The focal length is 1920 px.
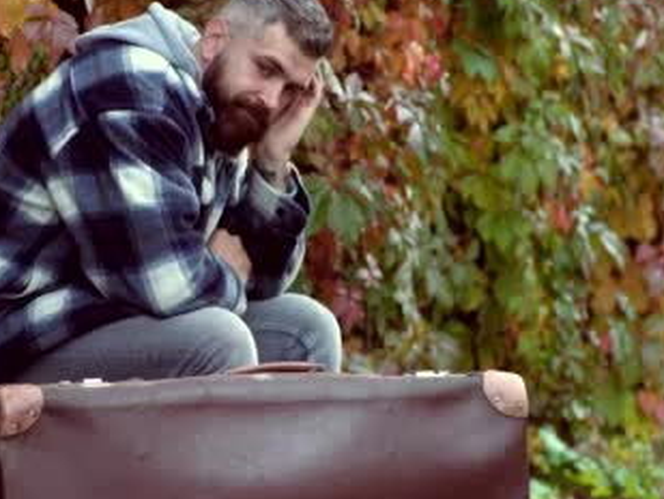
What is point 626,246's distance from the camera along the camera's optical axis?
22.1 feet

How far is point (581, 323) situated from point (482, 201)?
2.54 ft

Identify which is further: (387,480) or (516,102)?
(516,102)

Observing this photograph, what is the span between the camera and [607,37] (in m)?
6.37

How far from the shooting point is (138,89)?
3.38 m

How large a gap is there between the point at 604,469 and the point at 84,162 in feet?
10.4

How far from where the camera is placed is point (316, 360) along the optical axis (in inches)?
154

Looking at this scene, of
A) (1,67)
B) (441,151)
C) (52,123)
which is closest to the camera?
(52,123)

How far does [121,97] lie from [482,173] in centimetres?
271

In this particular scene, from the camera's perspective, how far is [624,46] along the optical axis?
6463mm

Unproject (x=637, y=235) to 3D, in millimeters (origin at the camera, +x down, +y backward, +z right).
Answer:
(-48, -6751, 1063)

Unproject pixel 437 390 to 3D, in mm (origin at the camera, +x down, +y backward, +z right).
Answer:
(233, -3178, 174)

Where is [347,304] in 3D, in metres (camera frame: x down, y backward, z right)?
(0.14, -5.04, 0.04)

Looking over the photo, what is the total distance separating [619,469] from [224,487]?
3.39 metres

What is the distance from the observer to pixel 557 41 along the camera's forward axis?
5.93 m

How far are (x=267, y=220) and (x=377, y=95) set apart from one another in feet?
4.30

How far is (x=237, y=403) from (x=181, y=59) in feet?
2.73

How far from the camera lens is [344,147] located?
4965 mm

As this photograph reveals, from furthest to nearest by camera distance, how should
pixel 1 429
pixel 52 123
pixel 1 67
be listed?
pixel 1 67, pixel 52 123, pixel 1 429

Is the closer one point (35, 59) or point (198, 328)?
point (198, 328)

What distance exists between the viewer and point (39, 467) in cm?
289

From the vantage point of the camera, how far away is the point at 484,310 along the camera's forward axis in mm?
6076
